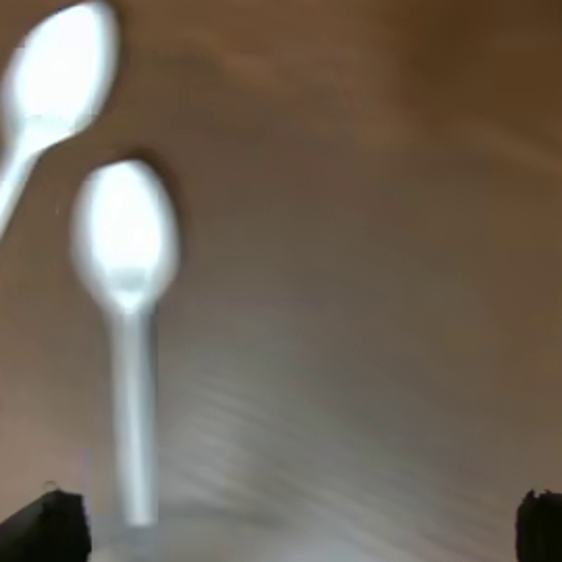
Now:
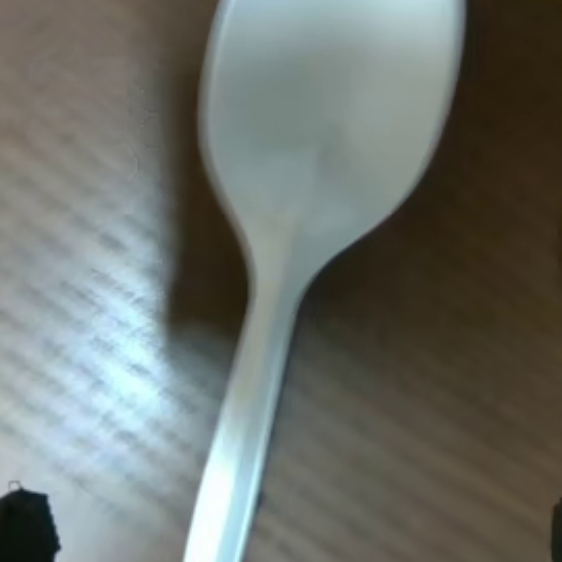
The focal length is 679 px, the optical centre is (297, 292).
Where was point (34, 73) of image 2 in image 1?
[27, 257]
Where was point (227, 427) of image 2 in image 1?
[130, 386]
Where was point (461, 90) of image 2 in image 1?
[181, 225]
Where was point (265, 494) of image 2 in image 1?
[154, 416]
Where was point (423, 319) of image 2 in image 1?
[196, 318]
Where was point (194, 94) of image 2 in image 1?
[86, 250]
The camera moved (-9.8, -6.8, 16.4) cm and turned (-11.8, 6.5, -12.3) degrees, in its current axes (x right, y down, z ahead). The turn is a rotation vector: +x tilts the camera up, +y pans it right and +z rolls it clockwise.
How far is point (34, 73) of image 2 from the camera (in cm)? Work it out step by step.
Same point in image 1: (27, 257)
Lens distortion: small
Without the rotation = (27, 257) rotated by (11.8, -6.5, 12.3) degrees = (-49, 36)
Shift in x = -49 - 34 = -83 px
Pixels from centre = -49 - 297 = -346 px
Depth = (focal length * move right - pixels from centre * move ahead) / shift = (679 * (-9.8) - (-346) * 16.4) / (-83) = (-6654.2 - (-5674.4)) / (-83) = -979.8 / (-83) = 11.8 cm
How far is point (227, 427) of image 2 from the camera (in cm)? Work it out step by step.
Same point in image 1: (130, 386)
Lens distortion: small
Without the rotation = (130, 386) rotated by (11.8, -6.5, 12.3) degrees = (45, 200)
Shift in y = 200 - 427 = -227 px
Pixels from centre = 200 - 292 = -92 px
Depth = (focal length * move down - pixels from centre * move ahead) / shift = (679 * (-6.8) - (-92) * 16.4) / (-227) = (-4617.2 - (-1508.8)) / (-227) = -3108.4 / (-227) = 13.7 cm
